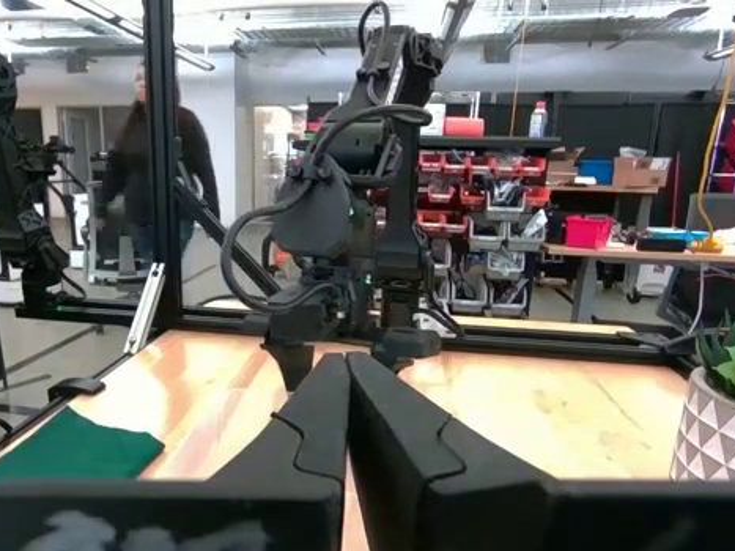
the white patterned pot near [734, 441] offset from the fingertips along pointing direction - 6 inches
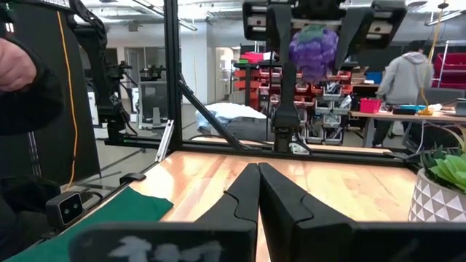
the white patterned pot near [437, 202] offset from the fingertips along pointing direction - 6 inches
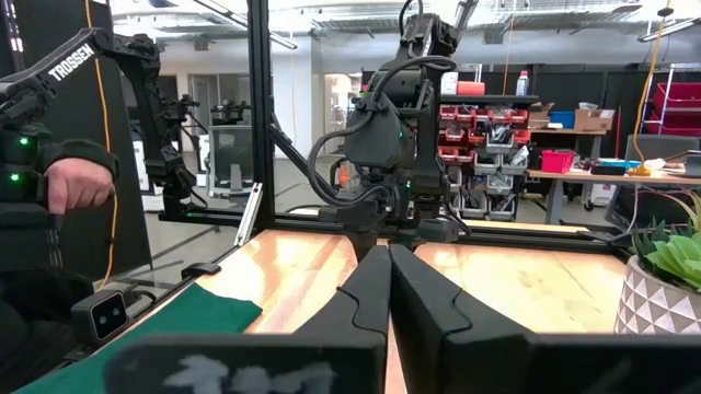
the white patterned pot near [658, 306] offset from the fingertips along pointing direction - 6 inches
